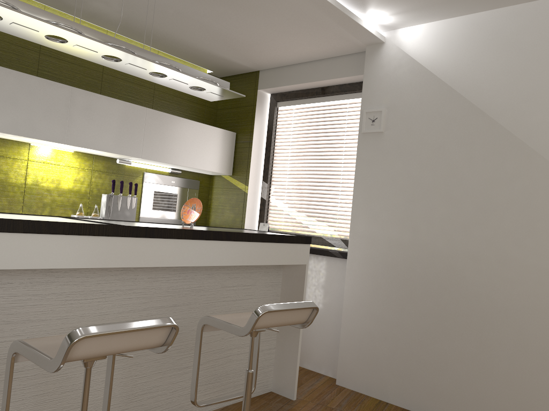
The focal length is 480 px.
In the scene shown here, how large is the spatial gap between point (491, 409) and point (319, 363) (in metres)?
1.38

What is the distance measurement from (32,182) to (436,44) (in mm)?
3169

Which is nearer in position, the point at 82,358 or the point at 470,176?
the point at 82,358

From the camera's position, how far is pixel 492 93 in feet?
10.2

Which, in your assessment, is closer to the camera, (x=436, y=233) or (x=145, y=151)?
(x=436, y=233)

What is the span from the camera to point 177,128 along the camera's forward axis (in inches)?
166

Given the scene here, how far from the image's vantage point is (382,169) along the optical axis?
3.58 meters

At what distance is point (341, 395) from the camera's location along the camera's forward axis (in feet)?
11.3

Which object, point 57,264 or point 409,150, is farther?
point 409,150

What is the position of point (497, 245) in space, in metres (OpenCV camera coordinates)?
(1.41, 0.26, 3.01)

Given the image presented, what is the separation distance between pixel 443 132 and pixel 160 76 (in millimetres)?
1931

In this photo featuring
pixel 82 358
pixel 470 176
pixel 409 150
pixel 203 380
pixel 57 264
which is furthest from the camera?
pixel 409 150

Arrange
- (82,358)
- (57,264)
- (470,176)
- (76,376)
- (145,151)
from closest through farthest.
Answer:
(82,358) < (57,264) < (76,376) < (470,176) < (145,151)

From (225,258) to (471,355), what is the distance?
5.63ft

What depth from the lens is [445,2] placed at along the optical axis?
10.2 feet

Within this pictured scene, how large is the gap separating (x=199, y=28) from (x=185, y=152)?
3.61ft

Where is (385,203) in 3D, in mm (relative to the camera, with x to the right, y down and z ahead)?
(828, -14, 3539)

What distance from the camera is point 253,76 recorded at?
471cm

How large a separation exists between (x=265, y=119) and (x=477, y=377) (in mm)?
2966

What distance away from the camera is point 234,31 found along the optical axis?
12.2 ft

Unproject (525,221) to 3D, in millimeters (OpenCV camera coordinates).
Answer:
(1539, 100, 2919)

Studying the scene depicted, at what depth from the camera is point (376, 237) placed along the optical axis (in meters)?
3.56

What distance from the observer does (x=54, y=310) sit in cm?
219
